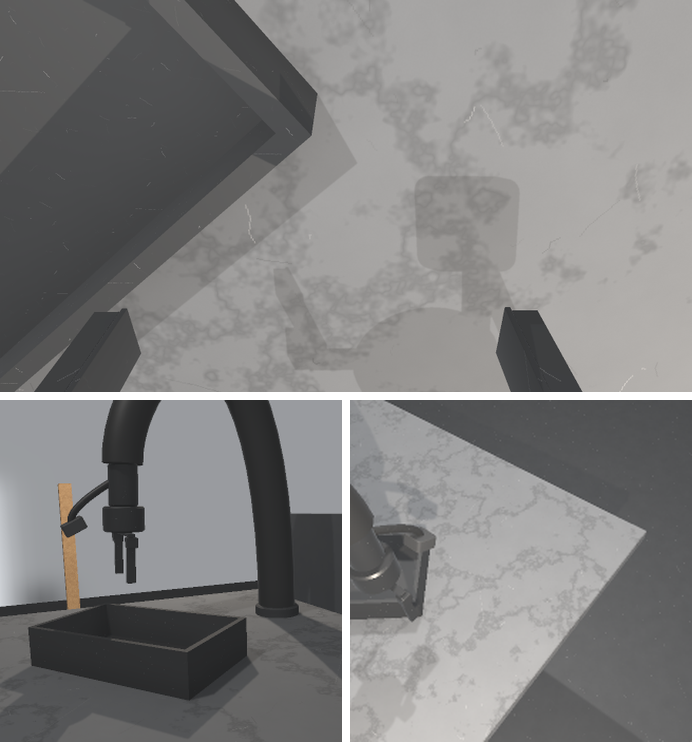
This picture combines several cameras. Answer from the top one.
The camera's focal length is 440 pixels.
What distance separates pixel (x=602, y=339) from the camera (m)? Seen from the camera, pixel (x=602, y=339) lies at a depth of 0.261 meters.
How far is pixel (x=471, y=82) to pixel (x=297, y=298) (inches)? Between pixel (x=471, y=82) and pixel (x=297, y=298), the distance is 5.6 inches.
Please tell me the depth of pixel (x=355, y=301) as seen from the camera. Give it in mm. From where the picture was taken, pixel (x=355, y=301) is about 244 millimeters away.
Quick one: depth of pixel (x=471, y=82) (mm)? From where the picture was taken, pixel (x=471, y=82) is about 193 millimeters away.
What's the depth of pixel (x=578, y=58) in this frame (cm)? The depth of pixel (x=578, y=58) is 19.0 centimeters.
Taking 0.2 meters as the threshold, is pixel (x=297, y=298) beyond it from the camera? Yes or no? Yes.
